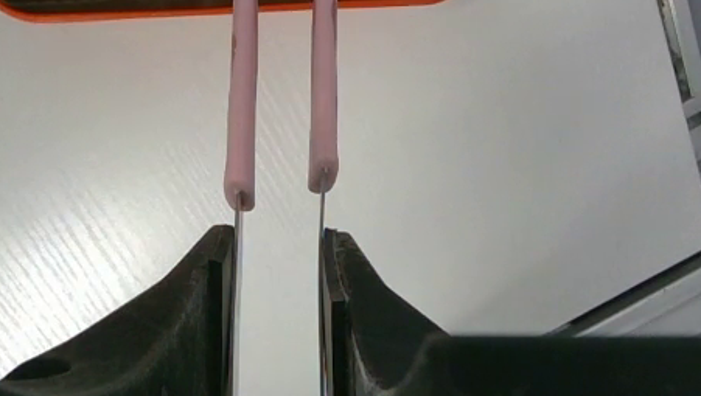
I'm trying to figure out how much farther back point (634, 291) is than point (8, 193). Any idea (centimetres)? Roughly 11.5 cm
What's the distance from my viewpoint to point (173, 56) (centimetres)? Roughly 29.2 cm
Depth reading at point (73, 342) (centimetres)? Roughly 8.6 cm
